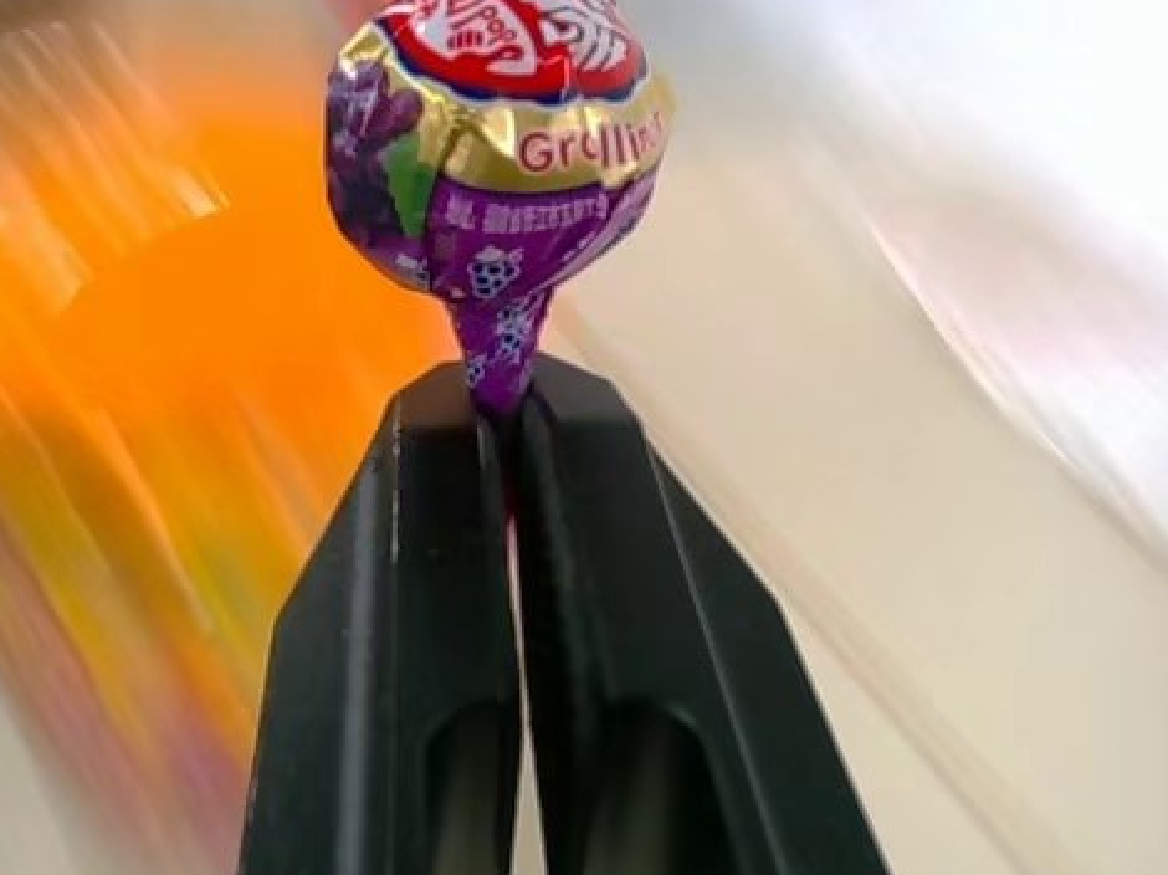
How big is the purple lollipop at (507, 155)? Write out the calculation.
Physical span: about 2.8 cm
Endpoints: (376, 265), (639, 45)
Apparent span = sqrt((639 - 376)^2 + (265 - 45)^2) = 343 px
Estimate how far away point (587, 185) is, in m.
0.074
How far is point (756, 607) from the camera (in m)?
0.065
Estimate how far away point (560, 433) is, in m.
0.077
